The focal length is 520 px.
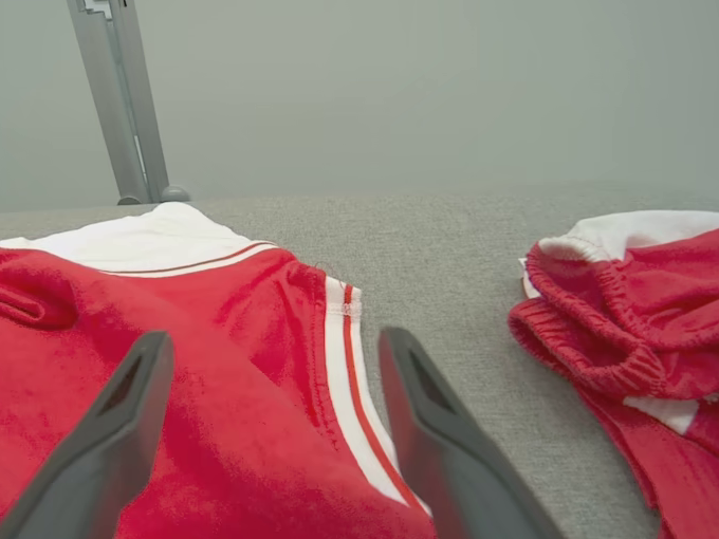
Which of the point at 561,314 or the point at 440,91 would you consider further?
the point at 440,91

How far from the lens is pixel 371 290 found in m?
0.28

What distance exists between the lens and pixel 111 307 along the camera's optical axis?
196 millimetres

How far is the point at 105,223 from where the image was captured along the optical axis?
0.34 metres

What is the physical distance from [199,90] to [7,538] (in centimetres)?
67.0

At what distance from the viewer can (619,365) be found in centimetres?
18.7

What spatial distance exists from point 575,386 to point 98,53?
631 millimetres

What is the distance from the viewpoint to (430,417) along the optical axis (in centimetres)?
8.4

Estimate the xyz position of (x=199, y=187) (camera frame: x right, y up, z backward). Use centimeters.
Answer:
(-22.6, 11.7, -72.2)

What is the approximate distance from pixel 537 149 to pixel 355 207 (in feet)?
1.52

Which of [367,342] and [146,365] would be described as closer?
[146,365]

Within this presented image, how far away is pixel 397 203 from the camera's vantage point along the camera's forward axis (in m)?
0.39

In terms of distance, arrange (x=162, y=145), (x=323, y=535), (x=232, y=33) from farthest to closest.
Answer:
(x=162, y=145) > (x=232, y=33) > (x=323, y=535)

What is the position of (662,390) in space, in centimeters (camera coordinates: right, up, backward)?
(9.8, -4.0, -19.0)

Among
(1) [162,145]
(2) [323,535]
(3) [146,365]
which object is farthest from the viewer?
(1) [162,145]

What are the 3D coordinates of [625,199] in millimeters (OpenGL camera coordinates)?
(182, 48, -407)

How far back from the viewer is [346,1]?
0.63m

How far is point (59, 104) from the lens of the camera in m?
0.62

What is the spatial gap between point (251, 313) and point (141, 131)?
1.734 feet

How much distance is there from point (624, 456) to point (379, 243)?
175 millimetres

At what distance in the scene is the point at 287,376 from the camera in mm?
219

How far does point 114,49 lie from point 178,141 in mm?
134

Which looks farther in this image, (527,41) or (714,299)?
(527,41)
